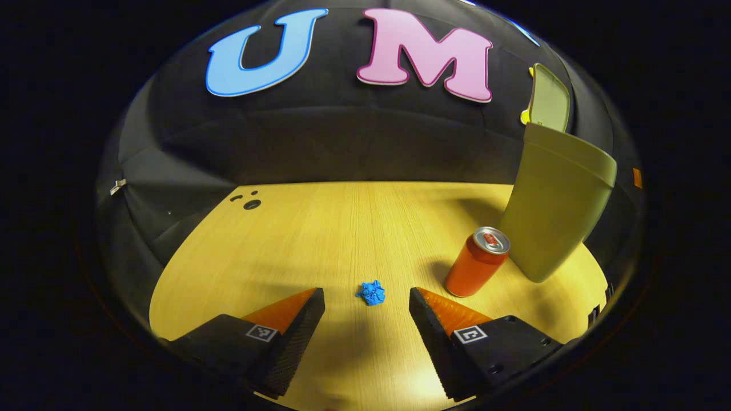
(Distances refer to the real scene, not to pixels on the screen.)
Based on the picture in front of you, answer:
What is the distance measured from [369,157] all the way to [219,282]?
48.8cm

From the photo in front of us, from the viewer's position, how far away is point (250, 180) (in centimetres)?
50.8

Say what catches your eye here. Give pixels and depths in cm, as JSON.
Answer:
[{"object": "pop can", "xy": [477, 263], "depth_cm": 18.7}, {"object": "counter", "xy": [320, 229], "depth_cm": 37.6}]

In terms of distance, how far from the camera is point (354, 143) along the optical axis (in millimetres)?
446

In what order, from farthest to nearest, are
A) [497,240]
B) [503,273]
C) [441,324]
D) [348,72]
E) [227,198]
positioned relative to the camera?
1. [227,198]
2. [348,72]
3. [503,273]
4. [497,240]
5. [441,324]

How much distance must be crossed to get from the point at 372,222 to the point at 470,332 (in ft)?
1.116

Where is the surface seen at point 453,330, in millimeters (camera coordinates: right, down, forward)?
(51, 79, 76)

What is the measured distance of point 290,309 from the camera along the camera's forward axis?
10.5 centimetres

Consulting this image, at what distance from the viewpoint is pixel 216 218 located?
39.0 cm

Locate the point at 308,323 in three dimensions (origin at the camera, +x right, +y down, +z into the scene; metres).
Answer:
(-0.040, 0.090, 0.102)

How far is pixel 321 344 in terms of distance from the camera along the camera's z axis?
0.552ft

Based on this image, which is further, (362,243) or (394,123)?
(394,123)

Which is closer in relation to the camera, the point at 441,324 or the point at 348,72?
the point at 441,324

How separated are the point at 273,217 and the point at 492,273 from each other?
0.453 m

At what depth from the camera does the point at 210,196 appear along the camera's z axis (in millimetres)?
469

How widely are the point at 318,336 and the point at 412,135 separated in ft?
1.696

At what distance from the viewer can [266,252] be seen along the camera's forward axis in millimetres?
308

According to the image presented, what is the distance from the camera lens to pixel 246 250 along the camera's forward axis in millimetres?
305
